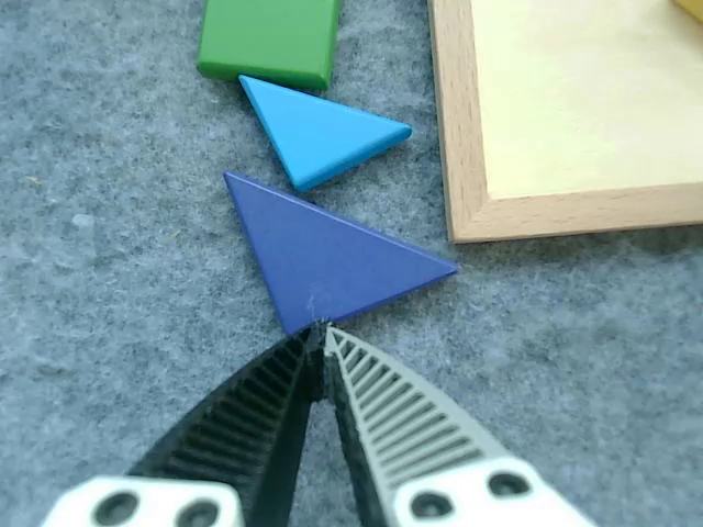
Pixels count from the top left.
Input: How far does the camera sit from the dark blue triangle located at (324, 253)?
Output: ~4.9 in
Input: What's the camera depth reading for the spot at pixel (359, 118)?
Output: ~5.0 in
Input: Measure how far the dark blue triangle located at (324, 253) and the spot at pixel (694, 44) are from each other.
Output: ~4.3 in
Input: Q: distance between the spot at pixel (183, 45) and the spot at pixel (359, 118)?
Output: ~2.2 in
